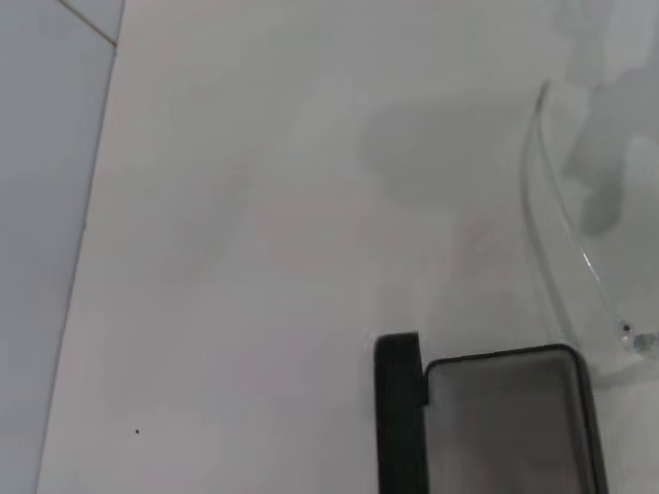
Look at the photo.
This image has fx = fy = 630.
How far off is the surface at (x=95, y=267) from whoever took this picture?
about 396 mm
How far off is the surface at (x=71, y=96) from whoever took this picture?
about 404 mm
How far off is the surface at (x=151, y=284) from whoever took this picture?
about 374 mm
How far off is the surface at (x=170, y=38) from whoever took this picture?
about 440 mm
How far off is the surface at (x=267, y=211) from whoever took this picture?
about 356 mm
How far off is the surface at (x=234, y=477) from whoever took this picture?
about 313 mm
